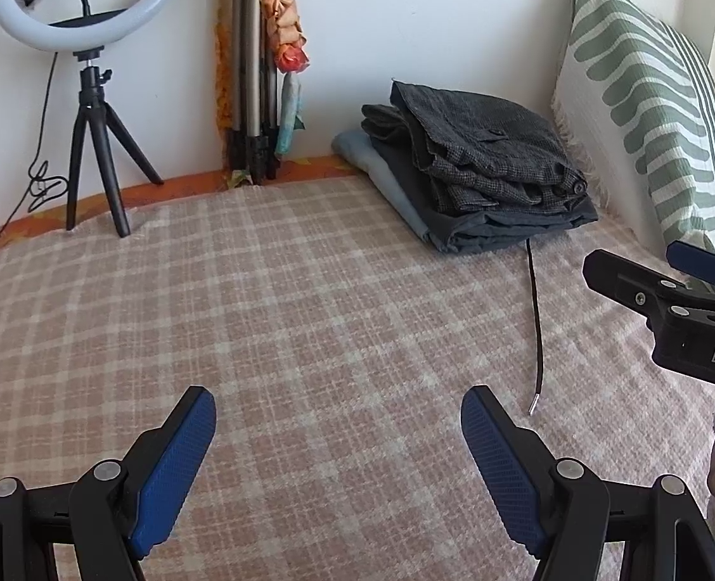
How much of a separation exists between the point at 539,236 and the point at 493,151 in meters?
0.124

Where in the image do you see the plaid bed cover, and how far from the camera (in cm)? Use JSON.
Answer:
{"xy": [220, 348], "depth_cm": 28.2}

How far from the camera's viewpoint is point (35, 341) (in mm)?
256

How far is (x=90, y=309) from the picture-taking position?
29.2 cm

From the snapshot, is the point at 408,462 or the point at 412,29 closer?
the point at 408,462

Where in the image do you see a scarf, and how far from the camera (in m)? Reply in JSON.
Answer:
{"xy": [284, 17], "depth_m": 0.350}

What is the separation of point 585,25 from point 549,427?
638 millimetres

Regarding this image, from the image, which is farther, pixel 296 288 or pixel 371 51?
pixel 371 51

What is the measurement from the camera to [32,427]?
200 millimetres

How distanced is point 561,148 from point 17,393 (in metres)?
0.613

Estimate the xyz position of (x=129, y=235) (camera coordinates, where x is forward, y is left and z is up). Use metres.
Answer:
(0.375, 0.251, 0.061)

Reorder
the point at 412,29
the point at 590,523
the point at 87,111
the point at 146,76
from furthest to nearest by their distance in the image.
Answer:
the point at 412,29 → the point at 146,76 → the point at 87,111 → the point at 590,523

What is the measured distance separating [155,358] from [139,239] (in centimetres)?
17.2

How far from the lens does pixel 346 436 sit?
240mm

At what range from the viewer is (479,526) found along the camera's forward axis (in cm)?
19.7

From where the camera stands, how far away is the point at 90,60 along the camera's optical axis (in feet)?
0.980

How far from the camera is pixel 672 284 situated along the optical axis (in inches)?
4.23

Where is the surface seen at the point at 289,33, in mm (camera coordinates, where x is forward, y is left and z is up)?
(369, 74, 293)

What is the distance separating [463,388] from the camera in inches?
10.80

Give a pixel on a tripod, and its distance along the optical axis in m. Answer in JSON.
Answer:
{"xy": [93, 56], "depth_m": 0.294}
